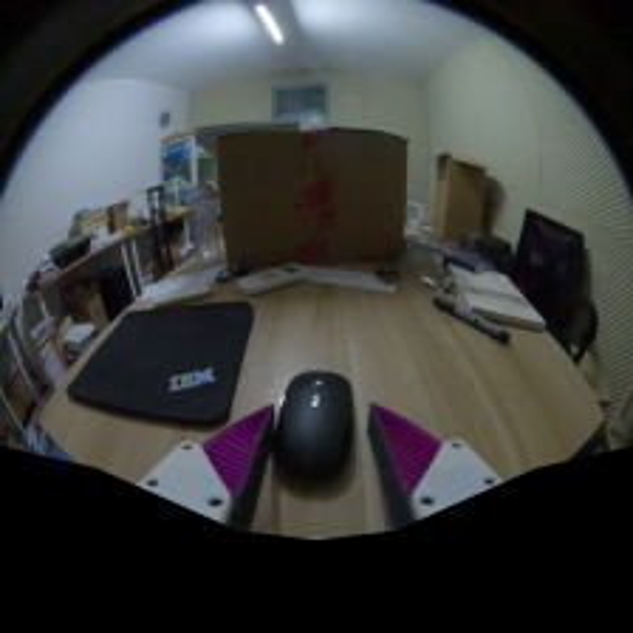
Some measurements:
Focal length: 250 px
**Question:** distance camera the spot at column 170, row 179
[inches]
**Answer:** 104.1 in

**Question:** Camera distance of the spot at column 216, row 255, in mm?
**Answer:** 618 mm

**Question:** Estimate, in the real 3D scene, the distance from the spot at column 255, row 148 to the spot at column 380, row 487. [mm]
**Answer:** 549 mm

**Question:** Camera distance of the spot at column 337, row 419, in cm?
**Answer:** 15.5 cm

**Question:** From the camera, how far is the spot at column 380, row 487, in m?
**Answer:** 0.137 m

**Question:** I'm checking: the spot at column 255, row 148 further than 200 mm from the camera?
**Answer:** yes

